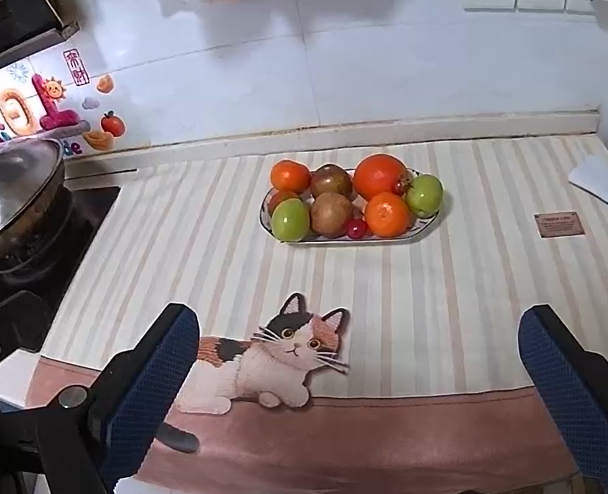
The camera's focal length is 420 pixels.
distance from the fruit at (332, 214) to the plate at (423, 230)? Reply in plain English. approx 14.0 cm
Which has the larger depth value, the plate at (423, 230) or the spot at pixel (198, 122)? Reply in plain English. the spot at pixel (198, 122)
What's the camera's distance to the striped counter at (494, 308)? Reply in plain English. The striped counter at (494, 308) sits about 49.6 cm away.
